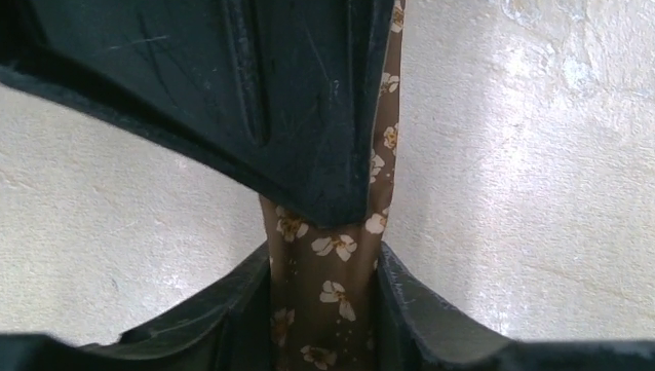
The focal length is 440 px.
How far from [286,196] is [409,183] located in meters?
0.064

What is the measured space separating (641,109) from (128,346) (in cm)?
16.8

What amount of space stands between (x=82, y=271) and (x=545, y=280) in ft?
0.533

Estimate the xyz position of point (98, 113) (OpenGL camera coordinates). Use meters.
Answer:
(-0.037, 0.012, -0.074)

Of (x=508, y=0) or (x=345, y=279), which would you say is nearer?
(x=345, y=279)

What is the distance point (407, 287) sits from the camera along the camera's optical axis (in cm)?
10.0

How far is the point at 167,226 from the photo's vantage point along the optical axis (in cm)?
15.8

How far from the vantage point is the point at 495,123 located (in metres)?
0.150

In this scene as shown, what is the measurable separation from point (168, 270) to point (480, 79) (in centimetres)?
12.7

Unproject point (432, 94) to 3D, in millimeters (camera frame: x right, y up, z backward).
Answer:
(37, 32, -151)

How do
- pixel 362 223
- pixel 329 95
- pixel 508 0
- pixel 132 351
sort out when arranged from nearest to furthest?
pixel 132 351
pixel 329 95
pixel 362 223
pixel 508 0

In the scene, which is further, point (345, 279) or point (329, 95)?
point (345, 279)

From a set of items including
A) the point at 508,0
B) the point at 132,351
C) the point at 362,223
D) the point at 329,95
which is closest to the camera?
the point at 132,351

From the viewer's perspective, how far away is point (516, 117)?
0.150 m

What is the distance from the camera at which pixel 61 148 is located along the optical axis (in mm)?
159

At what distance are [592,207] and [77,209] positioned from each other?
18.0 cm

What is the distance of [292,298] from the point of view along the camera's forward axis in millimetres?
117

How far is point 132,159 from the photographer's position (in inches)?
6.21

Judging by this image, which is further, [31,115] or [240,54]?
[31,115]

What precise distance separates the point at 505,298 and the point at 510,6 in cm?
10.1

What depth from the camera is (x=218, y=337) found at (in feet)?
0.247

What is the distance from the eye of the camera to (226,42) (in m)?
0.077

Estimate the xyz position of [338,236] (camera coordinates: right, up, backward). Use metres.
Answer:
(0.003, -0.013, -0.115)
